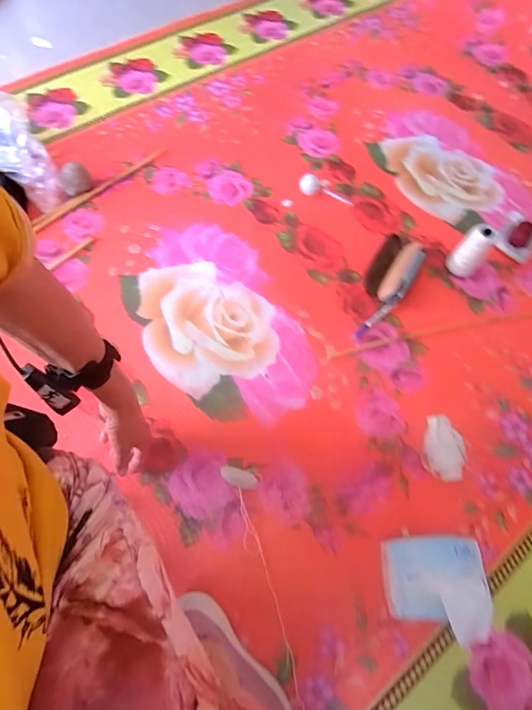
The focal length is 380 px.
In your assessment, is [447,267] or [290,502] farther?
[447,267]

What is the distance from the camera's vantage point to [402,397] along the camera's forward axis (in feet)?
2.288

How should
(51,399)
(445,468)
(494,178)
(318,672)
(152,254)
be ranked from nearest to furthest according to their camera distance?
(51,399) < (318,672) < (445,468) < (152,254) < (494,178)

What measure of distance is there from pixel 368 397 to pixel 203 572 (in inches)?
15.46

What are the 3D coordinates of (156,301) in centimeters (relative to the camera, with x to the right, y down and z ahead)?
(-21.4, -10.5, 75.1)

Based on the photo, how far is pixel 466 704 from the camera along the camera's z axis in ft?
1.712

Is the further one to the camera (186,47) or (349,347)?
(186,47)

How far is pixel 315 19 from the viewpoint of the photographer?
1213 millimetres

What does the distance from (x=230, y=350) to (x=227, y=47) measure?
0.997m

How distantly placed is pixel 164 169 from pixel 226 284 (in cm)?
35.8

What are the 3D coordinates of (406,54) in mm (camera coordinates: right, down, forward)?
(415, -888, 1133)

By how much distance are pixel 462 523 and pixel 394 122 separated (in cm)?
96.1

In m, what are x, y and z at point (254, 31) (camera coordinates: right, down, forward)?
(-0.035, -1.009, 1.198)

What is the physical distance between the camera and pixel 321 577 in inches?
22.22

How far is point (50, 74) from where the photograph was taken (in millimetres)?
1083

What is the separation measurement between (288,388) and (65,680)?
1.673ft

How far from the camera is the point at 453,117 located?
1022 mm

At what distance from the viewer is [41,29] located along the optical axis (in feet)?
5.098

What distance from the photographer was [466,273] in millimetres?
785

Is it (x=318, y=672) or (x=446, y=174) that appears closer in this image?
(x=318, y=672)

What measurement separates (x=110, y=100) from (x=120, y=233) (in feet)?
1.505

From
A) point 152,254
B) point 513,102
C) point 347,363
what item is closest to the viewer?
point 347,363

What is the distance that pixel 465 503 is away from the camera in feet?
2.050
